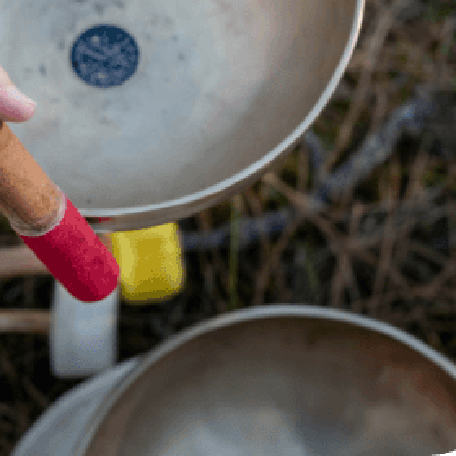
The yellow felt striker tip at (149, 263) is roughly 50 mm across.
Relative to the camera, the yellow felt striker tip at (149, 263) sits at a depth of 754 mm.
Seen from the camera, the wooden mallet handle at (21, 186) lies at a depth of 441 mm.
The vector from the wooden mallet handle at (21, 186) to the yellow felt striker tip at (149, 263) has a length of 332 mm.
